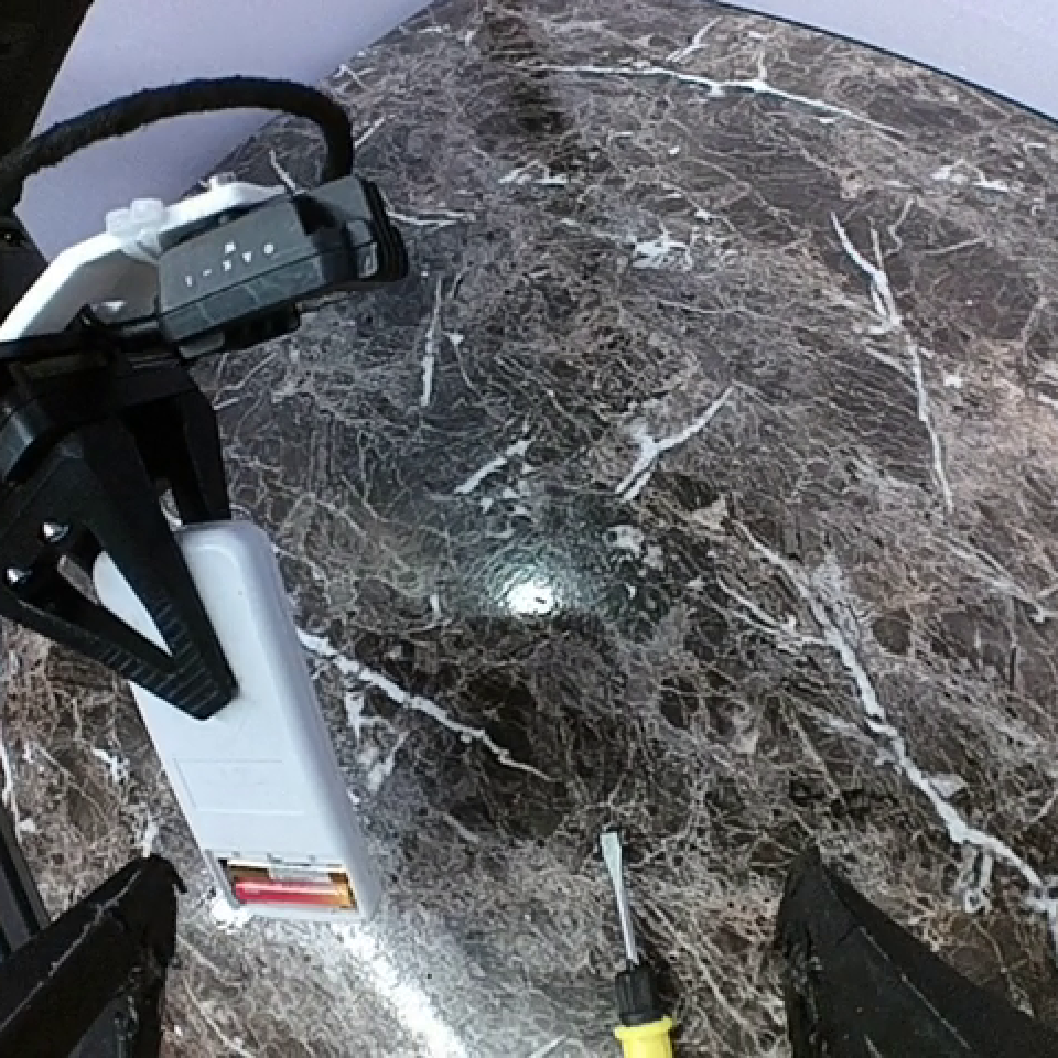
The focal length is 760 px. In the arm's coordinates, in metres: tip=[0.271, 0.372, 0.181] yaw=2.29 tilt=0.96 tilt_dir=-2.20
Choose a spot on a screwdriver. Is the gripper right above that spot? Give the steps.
Screwdriver: at (644, 1030)
Going straight down, the gripper lands at: (629, 897)
Offset right in the picture: about 0.004 m
Offset up in the picture: about -0.046 m
Picture right, in the arm's axes = (cos(yaw), sin(yaw)) = (cos(2.29), sin(2.29)) = (-0.659, 0.752)
Picture up, in the arm's axes = (-sin(yaw), cos(yaw)) = (-0.752, -0.659)
Move = offset right * picture right + offset up * picture up = 0.004 * (-0.659, 0.752) + (-0.046) * (-0.752, -0.659) = (0.032, 0.033) m
New position = tip + move = (0.271, 0.372) + (0.032, 0.033) = (0.303, 0.405) m
Distance to move = sqrt(0.032^2 + 0.033^2) = 0.046 m
Lined up (within 0.02 m)? 0.046 >= 0.02, so no
